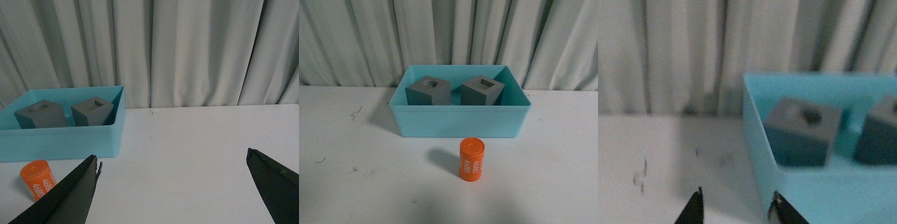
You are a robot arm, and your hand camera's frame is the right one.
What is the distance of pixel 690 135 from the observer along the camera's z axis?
56.5 cm

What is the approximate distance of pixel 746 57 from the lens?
0.553 m

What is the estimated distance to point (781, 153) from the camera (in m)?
0.467

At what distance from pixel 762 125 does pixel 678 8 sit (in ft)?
0.700

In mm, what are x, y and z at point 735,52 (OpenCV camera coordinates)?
(-20, -93, 546)

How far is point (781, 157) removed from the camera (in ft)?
1.543

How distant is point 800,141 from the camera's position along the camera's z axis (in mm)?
453

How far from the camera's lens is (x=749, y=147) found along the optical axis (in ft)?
1.669

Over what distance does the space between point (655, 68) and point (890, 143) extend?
36.6 centimetres

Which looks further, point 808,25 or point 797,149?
point 808,25

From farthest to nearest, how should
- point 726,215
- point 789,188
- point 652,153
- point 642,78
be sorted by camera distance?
point 642,78 → point 652,153 → point 726,215 → point 789,188

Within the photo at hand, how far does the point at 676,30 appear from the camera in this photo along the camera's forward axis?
1.674 feet

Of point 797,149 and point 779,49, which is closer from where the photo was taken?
point 797,149

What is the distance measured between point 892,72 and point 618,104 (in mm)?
475

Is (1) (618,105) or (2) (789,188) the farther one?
(1) (618,105)

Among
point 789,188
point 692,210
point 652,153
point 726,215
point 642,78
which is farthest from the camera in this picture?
point 642,78

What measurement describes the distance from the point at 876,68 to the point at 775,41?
184 mm

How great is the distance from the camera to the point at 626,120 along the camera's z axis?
1.902 feet

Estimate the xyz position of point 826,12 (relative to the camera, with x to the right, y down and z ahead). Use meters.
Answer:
(0.121, -0.155, 0.563)

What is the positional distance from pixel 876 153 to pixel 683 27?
0.336 m

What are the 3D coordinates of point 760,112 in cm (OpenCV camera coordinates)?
(2.0, 0.1, 58.3)

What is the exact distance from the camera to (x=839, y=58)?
0.593m

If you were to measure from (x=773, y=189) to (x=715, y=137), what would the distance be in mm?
207
